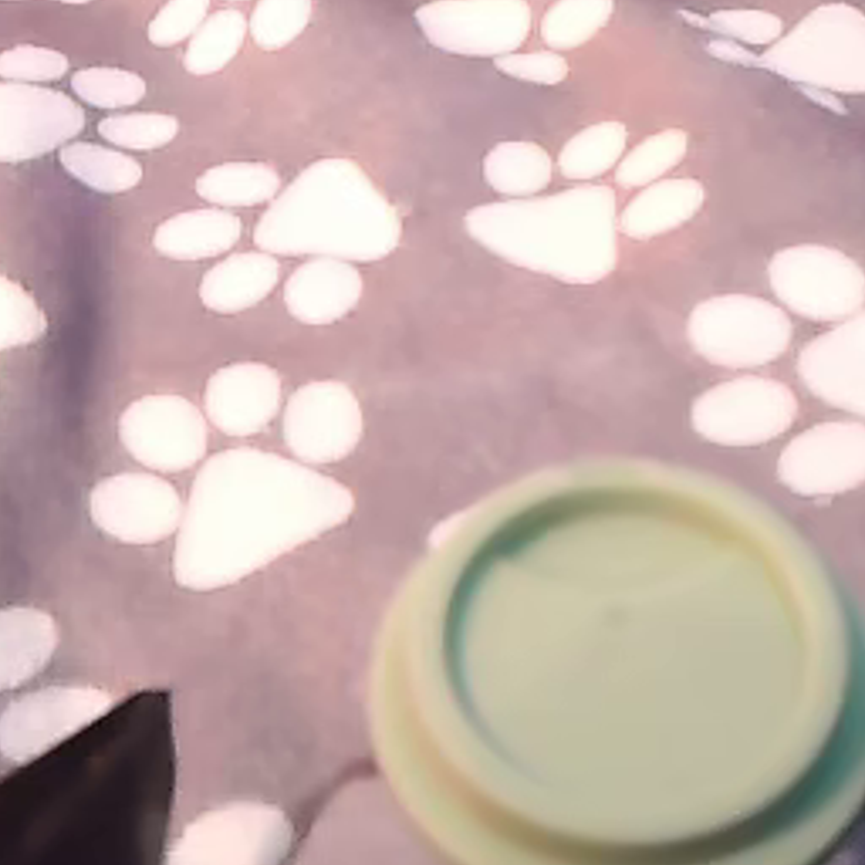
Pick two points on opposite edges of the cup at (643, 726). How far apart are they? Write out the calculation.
True size ≈ 3.3 cm
Edges: (440, 849), (845, 605)
Size in pixels = √((845 − 440)² + (849 − 605)²) = 473 px
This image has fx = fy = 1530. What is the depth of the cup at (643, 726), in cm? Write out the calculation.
Depth = focal length × true size / size in pixels = 1530 × 3.3 / 473 = 10.7 cm
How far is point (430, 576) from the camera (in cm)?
11.3
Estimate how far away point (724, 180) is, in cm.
20.0
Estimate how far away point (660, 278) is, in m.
0.192
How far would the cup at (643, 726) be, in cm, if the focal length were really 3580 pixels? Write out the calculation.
Depth = focal length × true size / size in pixels = 3580 × 3.3 / 473 = 25.0 cm
